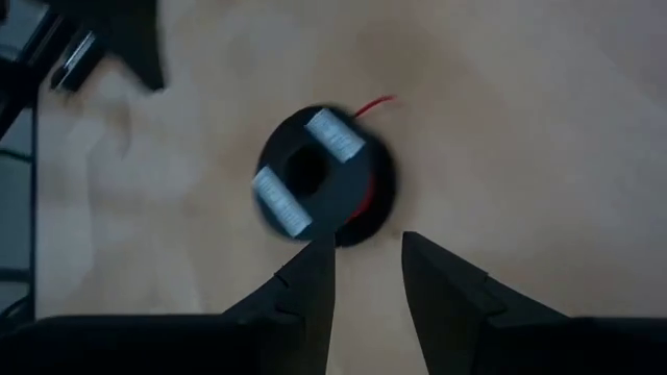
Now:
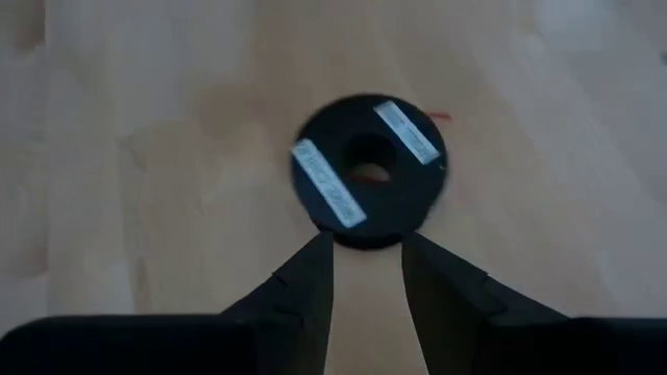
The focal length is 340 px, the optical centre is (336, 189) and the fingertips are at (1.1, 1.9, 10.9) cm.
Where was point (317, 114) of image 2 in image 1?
[266, 143]
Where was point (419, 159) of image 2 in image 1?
[339, 158]
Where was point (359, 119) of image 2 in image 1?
[294, 137]
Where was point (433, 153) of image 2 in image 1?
[357, 145]
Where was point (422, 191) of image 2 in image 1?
[352, 183]
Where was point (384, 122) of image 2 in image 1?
[311, 134]
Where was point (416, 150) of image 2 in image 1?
[337, 150]
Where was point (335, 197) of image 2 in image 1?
[285, 212]
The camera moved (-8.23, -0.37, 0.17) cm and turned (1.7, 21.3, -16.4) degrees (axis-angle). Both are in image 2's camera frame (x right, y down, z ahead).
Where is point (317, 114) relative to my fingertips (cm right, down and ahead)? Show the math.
Match in image 1: (266, 143)
Lens distortion: small
Without the rotation = (266, 143) rotated by (-1.7, -21.3, 16.4) degrees = (137, 106)
Shift in x = 137 - 317 = -180 px
Pixels from centre = 137 - 336 = -199 px
Depth = (focal length * move right - pixels from centre * move ahead) / shift = (340 * (-8.23) - (-199) * 0.17) / (-180) = (-2798.2 - (-33.83)) / (-180) = -2764.37 / (-180) = 15.4 cm
Right of the camera = (x - centre x) * depth / focal length = (317 - 336) * 15.4 / 340 = -0.9 cm
Down from the camera = (y - centre y) * depth / focal length = (114 - 189) * 15.4 / 340 = -3.4 cm
Offset = (right, down, depth) - fingertips = (-0.9, -3.4, 15.4) - (1.1, 1.9, 10.9) = (-2.0, -5.3, 4.5) cm
Would the fingertips close on that exact spot? no
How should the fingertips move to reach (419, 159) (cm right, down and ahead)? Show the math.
Match in image 1: (339, 158)
Lens distortion: small
Without the rotation = (339, 158) rotated by (-1.7, -21.3, 16.4) degrees = (217, 150)
Shift in x = 217 - 419 = -202 px
Pixels from centre = 217 - 336 = -119 px
Depth = (focal length * move right - pixels from centre * move ahead) / shift = (340 * (-8.23) - (-119) * 0.17) / (-202) = (-2798.2 - (-20.23)) / (-202) = -2777.97 / (-202) = 13.8 cm
Right of the camera = (x - centre x) * depth / focal length = (419 - 336) * 13.8 / 340 = 3.4 cm
Down from the camera = (y - centre y) * depth / focal length = (159 - 189) * 13.8 / 340 = -1.2 cm
Offset = (right, down, depth) - fingertips = (3.4, -1.2, 13.8) - (1.1, 1.9, 10.9) = (2.3, -3.1, 2.9) cm
Would the fingertips close on that exact spot? no
